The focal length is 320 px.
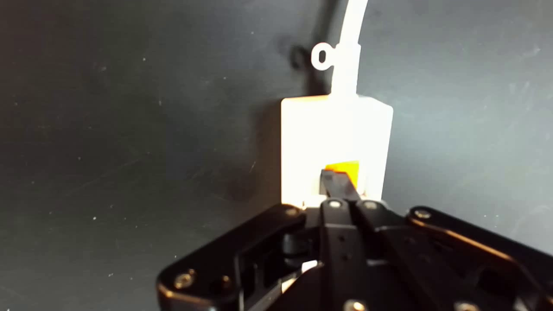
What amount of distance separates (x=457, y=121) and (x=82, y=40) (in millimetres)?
244

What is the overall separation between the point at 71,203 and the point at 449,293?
17.8 centimetres

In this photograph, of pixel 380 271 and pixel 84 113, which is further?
pixel 84 113

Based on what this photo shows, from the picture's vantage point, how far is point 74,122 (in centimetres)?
15.5

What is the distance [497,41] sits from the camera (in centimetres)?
22.2

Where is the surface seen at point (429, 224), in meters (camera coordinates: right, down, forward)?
(0.055, 0.024, 0.114)

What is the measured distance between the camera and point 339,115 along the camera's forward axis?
18.0 centimetres

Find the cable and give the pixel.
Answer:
(353, 21)

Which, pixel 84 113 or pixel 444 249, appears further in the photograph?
pixel 84 113

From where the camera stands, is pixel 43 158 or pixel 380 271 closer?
pixel 380 271

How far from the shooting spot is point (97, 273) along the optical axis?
0.617 ft

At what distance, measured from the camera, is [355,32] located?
175mm

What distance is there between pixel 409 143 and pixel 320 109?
9.0cm

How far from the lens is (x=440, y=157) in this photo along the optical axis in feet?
0.810

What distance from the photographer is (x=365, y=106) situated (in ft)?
0.603

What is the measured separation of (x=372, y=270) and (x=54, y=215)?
165mm

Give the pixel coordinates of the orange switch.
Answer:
[350,168]

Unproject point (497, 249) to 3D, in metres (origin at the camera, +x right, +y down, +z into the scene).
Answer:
(0.069, 0.029, 0.101)

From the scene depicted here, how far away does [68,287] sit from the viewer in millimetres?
186
